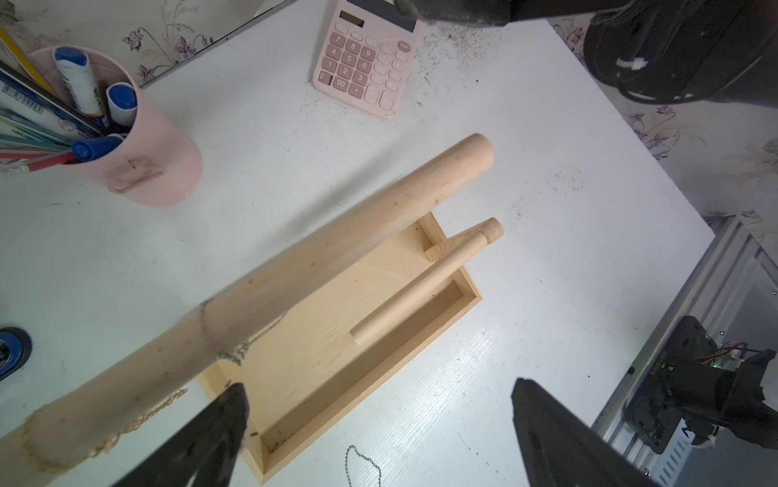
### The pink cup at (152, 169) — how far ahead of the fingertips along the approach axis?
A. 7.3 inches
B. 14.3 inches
A

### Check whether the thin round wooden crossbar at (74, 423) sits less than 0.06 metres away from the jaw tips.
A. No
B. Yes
A

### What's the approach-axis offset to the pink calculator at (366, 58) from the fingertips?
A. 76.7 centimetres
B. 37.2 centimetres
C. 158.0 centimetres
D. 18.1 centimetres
B

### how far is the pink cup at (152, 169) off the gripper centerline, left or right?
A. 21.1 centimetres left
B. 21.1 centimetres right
A

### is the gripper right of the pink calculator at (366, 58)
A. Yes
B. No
A

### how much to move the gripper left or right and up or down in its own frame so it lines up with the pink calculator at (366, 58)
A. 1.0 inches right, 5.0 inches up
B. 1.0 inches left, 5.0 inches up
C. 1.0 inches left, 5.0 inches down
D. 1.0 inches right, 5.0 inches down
B

